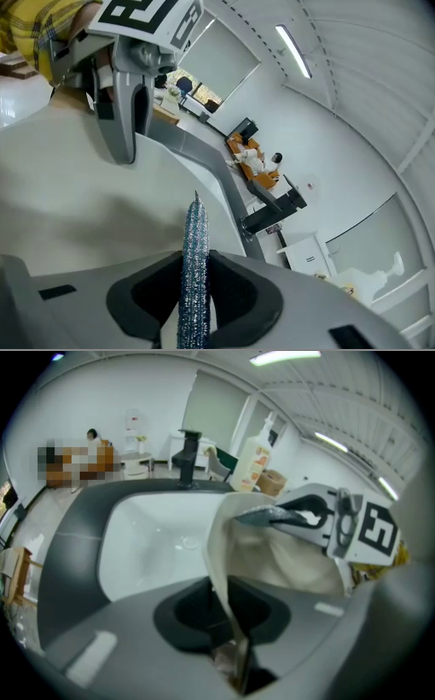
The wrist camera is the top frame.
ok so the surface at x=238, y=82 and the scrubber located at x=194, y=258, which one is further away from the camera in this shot That would be the surface at x=238, y=82.
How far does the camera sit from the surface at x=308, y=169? Roughly 2.43 meters.
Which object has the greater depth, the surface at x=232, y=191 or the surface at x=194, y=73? Looks like the surface at x=194, y=73.
